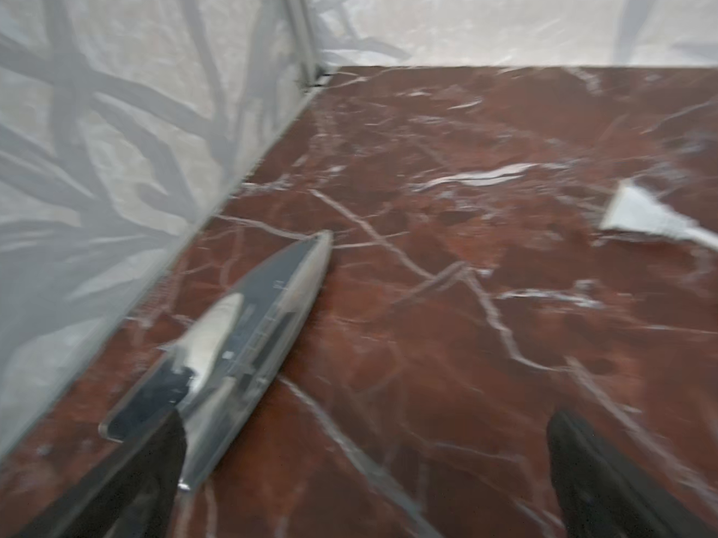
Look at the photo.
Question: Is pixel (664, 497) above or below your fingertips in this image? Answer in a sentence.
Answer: In the image, pixel (664, 497) is below the fingertips.

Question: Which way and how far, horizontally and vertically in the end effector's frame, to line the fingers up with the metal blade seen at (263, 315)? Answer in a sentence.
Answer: Move the gripper 6.2 cm left and 6.3 cm down.

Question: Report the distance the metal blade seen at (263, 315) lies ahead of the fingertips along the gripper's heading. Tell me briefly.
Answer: Around 11.6 cm forward.

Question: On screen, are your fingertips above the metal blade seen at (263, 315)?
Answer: No.

